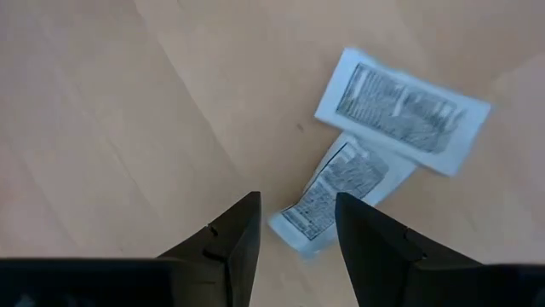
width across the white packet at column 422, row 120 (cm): 3.1
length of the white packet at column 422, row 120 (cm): 6.3
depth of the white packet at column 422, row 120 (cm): 11.4
